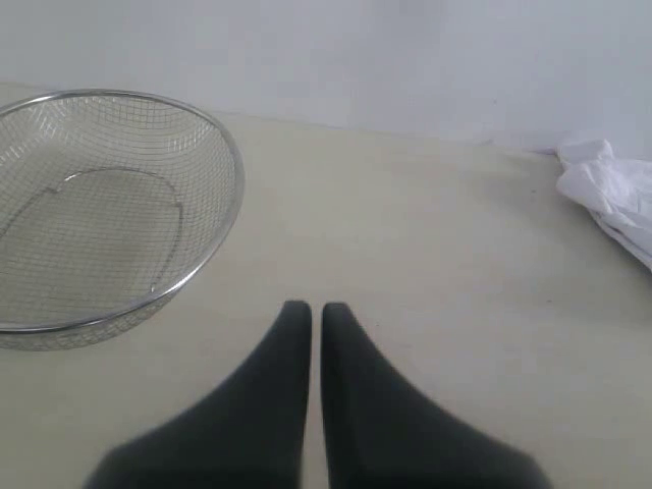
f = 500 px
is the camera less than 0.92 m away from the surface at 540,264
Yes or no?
Yes

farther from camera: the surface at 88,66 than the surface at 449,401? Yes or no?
Yes

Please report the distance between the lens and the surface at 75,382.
It's about 0.307 m away.

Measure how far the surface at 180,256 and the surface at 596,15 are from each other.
It comes to 0.552 m.

